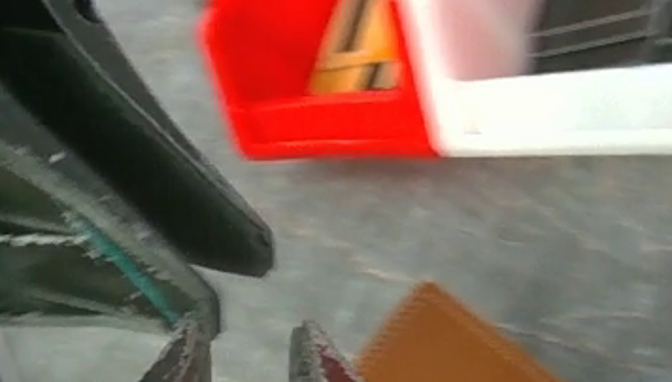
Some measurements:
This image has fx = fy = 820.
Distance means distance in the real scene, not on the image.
Say how far the point at (540, 97) is from the point at (671, 97).
4.3 centimetres.
Farther one, the point at (331, 273) or the point at (540, 97)?
The point at (331, 273).
I want to know how far the point at (646, 337) is from the camera.
27.6 centimetres.
Tell me how far into the scene the point at (671, 97) sits, measured from the camera.
26.4 centimetres.
